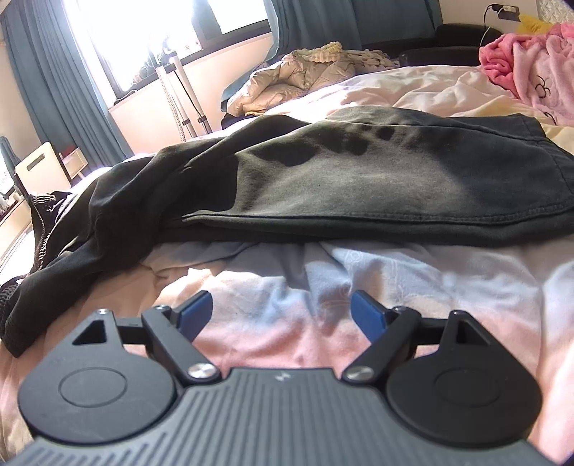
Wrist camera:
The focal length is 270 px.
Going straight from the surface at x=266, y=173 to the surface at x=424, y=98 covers 366 mm.
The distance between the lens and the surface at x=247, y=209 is 247 mm.
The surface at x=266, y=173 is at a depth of 265 mm.
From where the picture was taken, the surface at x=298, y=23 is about 1194 mm away.
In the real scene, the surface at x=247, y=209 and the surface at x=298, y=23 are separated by 1509 mm, point to point.
